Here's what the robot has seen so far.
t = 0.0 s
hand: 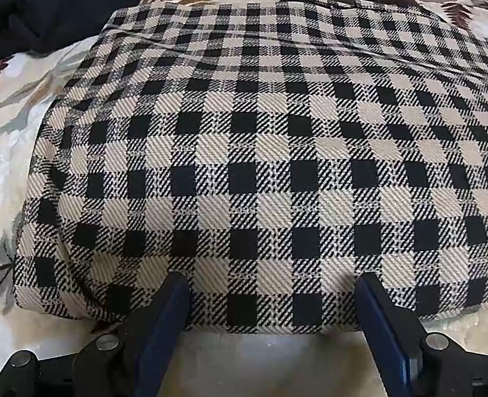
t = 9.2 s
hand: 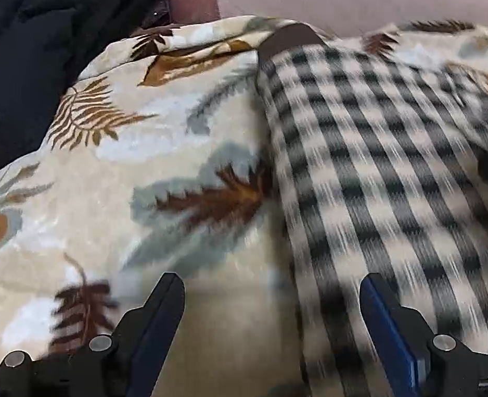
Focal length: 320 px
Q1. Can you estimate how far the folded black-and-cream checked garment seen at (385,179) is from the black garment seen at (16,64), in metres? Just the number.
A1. 0.45

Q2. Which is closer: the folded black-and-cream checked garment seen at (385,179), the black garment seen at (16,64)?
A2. folded black-and-cream checked garment

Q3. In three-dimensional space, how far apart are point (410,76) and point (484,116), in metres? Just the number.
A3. 0.08

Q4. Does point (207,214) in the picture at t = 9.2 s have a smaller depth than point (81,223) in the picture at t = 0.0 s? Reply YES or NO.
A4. NO

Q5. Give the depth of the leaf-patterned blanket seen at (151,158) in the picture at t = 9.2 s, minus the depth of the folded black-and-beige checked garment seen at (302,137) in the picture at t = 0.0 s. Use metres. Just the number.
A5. 0.17

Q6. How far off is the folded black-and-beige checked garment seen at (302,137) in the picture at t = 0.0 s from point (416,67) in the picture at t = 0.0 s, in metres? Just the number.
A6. 0.12

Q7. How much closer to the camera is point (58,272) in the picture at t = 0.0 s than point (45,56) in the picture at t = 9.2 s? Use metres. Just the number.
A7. 0.22

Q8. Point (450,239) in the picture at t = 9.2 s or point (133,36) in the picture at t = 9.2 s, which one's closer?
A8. point (450,239) in the picture at t = 9.2 s

